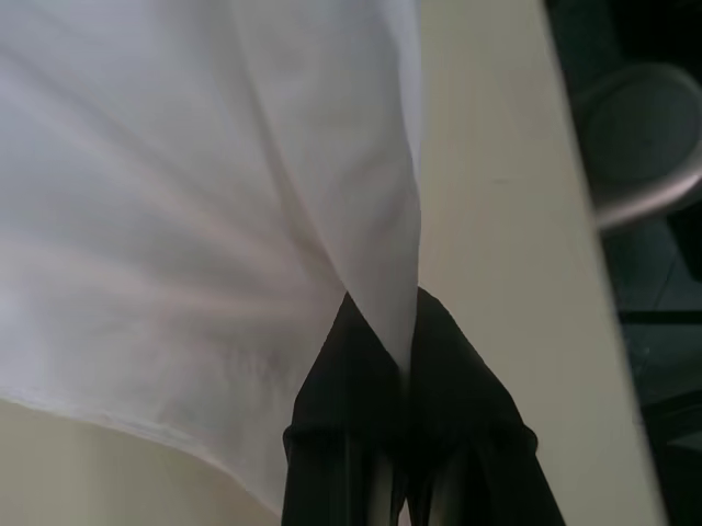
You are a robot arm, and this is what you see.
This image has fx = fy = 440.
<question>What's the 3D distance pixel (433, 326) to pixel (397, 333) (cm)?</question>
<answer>0.6 centimetres</answer>
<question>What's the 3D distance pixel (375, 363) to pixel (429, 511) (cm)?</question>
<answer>2.3 centimetres</answer>
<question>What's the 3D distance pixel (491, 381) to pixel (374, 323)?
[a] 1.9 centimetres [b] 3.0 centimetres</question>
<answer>[a] 1.9 centimetres</answer>
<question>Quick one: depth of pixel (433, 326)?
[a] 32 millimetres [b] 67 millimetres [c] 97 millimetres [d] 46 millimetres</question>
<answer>[b] 67 millimetres</answer>
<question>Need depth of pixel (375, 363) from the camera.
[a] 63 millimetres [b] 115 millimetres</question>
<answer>[a] 63 millimetres</answer>
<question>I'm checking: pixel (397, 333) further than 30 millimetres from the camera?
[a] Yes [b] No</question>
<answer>[a] Yes</answer>
